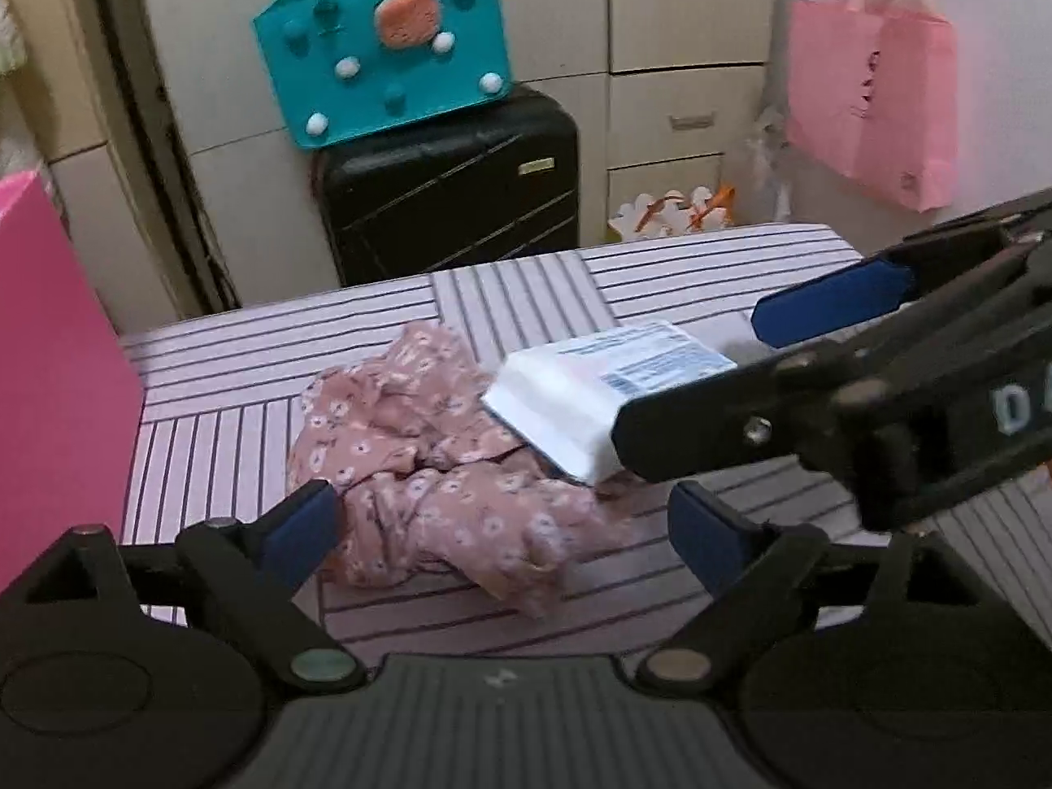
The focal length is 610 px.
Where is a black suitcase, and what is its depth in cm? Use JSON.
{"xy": [479, 185], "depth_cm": 76.8}
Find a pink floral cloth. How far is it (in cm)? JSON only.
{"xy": [438, 486], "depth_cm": 16.2}
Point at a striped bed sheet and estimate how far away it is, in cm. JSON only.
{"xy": [226, 379], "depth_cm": 24.1}
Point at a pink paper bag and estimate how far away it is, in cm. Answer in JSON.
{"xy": [871, 63], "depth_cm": 67.0}
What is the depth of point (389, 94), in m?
0.710
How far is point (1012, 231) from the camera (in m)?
0.110
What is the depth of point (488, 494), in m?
0.153
